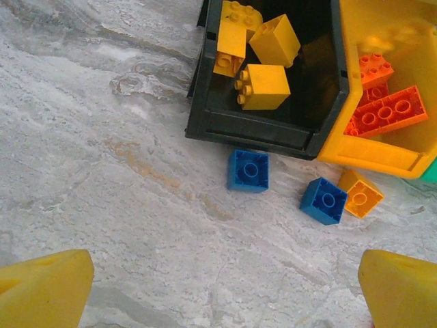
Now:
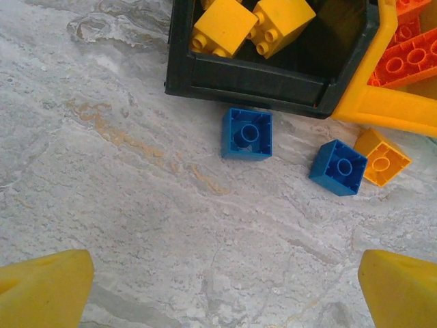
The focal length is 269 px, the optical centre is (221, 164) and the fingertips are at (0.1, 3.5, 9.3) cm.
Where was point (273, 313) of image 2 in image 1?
[268, 326]
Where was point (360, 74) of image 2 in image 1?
[338, 127]
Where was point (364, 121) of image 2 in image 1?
[344, 163]
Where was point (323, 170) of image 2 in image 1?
[310, 202]
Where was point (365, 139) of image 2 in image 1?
[346, 177]
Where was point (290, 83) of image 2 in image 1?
[283, 132]
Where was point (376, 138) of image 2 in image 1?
[355, 177]
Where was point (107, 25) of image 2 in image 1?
[140, 82]
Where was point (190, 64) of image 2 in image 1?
[206, 115]
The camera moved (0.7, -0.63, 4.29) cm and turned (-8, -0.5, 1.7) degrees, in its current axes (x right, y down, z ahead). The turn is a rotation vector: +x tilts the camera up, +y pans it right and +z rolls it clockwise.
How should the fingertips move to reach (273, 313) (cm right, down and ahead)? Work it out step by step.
Match in image 1: (268, 326)
Lens distortion: small
Without the rotation = (268, 326) rotated by (8, 0.5, -1.7) degrees = (271, 277)
Disparity in y = 277 - 313 = -36 px
Pixels from centre = 277 - 164 = 113 px
Depth = (focal length * move down - pixels from centre * move ahead) / disparity = (269 * (-0.63) - 113 * 4.29) / (-36) = (-169.47 - 484.77) / (-36) = -654.24 / (-36) = 18.2 cm
Right of the camera = (x - centre x) * depth / focal length = (273 - 221) * 18.2 / 269 = 3.5 cm
Down from the camera = (y - centre y) * depth / focal length = (313 - 164) * 18.2 / 269 = 10.1 cm
Offset = (right, down, depth) - fingertips = (3.5, 10.1, 18.2) - (0.1, 3.5, 9.3) = (3.4, 6.6, 8.9) cm
Between the fingers? no
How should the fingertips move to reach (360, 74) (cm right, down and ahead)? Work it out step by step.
Match in image 1: (338, 127)
Lens distortion: small, but the shift is too small to rely on once the turn is undone
Estimated depth ≈ 17.4 cm
Right of the camera = (x - centre x) * depth / focal length = (360 - 221) * 17.4 / 269 = 9.0 cm
Down from the camera = (y - centre y) * depth / focal length = (74 - 164) * 17.4 / 269 = -5.8 cm
Offset = (right, down, depth) - fingertips = (9.0, -5.8, 17.4) - (0.1, 3.5, 9.3) = (8.9, -9.3, 8.1) cm
Between the fingers? no
